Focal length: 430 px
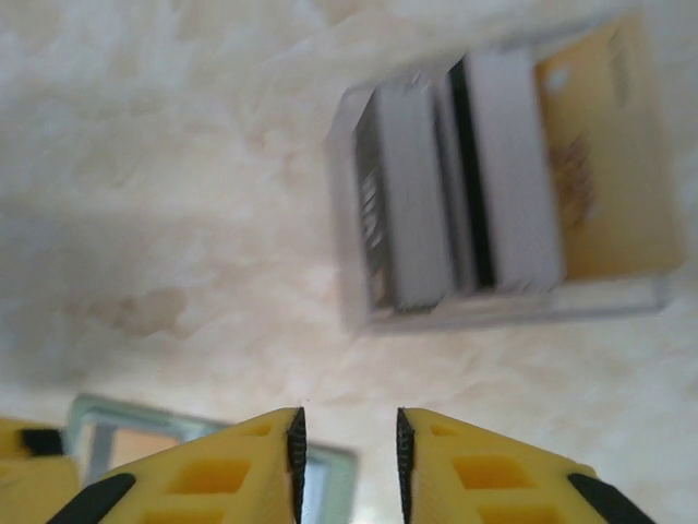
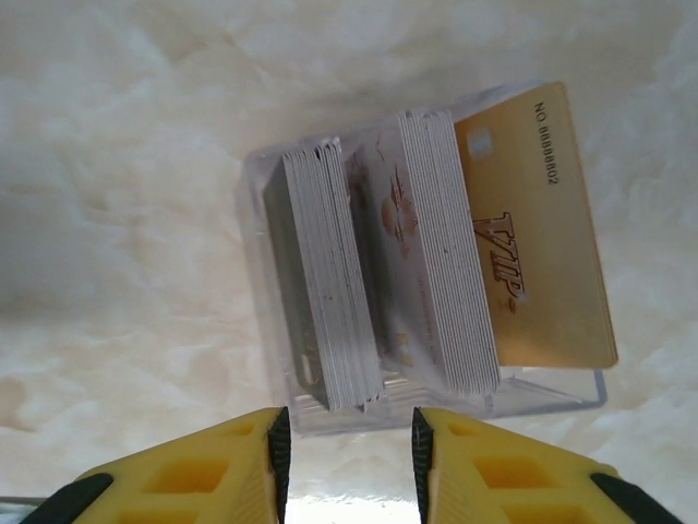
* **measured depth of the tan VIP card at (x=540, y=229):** 13cm
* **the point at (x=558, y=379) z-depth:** 19cm
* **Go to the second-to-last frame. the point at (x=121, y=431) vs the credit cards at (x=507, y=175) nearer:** the credit cards at (x=507, y=175)
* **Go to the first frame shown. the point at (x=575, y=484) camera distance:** 6cm
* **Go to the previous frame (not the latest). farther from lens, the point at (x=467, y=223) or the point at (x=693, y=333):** the point at (x=693, y=333)
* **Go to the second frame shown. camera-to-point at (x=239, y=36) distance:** 20cm
